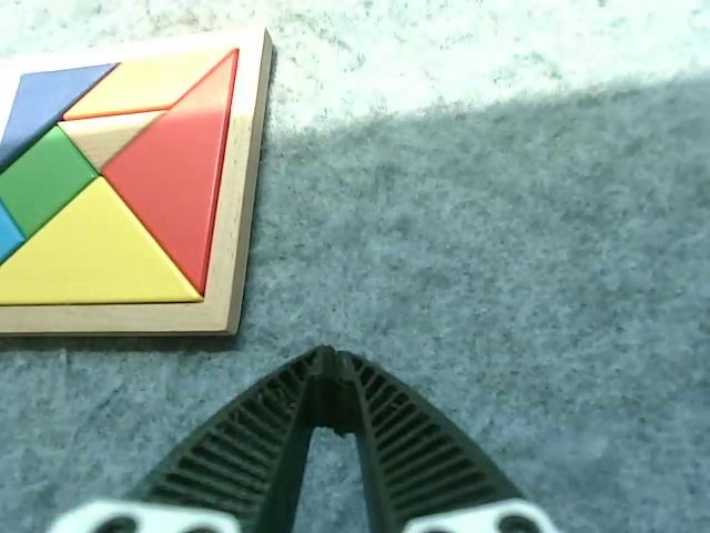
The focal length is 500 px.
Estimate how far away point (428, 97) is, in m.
0.180
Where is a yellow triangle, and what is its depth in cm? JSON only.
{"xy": [92, 255], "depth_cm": 17.5}
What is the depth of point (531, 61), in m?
0.176
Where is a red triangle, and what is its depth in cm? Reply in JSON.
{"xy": [163, 174], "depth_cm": 17.9}
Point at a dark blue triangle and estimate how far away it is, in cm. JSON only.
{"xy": [46, 94], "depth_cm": 20.4}
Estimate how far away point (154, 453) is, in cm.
15.9
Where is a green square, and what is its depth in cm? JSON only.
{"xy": [52, 171], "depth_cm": 19.0}
